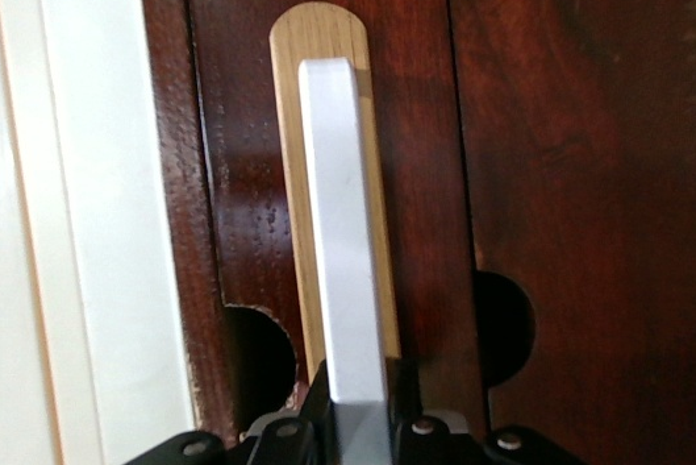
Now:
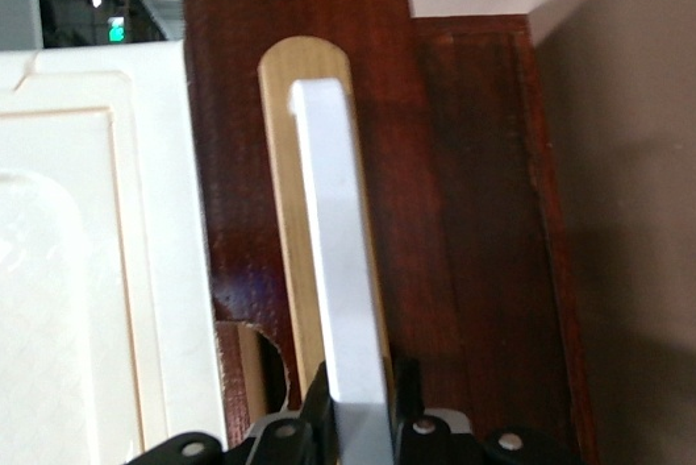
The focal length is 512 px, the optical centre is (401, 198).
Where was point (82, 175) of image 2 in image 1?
out of view
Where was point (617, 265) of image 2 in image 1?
out of view
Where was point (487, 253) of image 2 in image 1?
[636, 235]
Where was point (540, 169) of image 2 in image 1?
out of view
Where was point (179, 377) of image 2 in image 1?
[127, 423]
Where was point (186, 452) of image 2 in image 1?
on the gripper
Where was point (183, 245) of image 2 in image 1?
[130, 207]
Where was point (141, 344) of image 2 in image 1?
[62, 369]
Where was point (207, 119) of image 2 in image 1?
moved
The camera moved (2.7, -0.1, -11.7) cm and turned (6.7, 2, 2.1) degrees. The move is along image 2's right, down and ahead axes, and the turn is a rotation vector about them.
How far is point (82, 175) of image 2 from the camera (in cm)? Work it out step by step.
Same point in image 1: out of view, so can't triangulate
Depth: about 26.4 cm
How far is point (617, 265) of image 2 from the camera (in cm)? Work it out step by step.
Same point in image 1: out of view, so can't triangulate
Depth: about 25.5 cm
